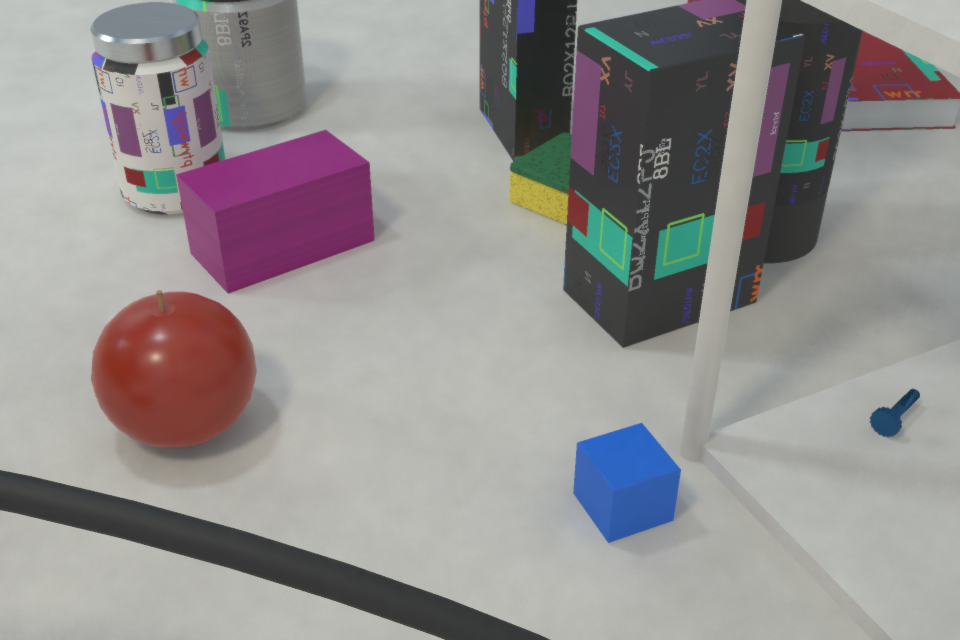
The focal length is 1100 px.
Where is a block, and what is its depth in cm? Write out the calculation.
Pixel: (277, 209)
Endpoints: (188, 238), (370, 183)
Size in pixels = √((370 - 188)² + (238 - 183)²) = 190 px
Real size ≈ 11.3 cm
Distance from the camera = focal length · real size / size in pixels = 1100 · 11.3 / 190 = 65.4 cm
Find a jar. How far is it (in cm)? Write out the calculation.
Pixel: (156, 99)
Endpoints: (104, 116), (215, 99)
Size in pixels = √((215 - 104)² + (116 - 99)²) = 112 px
Real size ≈ 6.7 cm
Distance from the camera = focal length · real size / size in pixels = 1100 · 6.7 / 112 = 65.8 cm
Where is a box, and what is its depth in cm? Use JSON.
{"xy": [664, 163], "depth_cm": 53.8}
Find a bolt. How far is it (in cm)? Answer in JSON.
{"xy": [892, 417], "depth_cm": 51.8}
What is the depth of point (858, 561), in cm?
46.5
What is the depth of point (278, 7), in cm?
76.4
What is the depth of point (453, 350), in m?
0.60
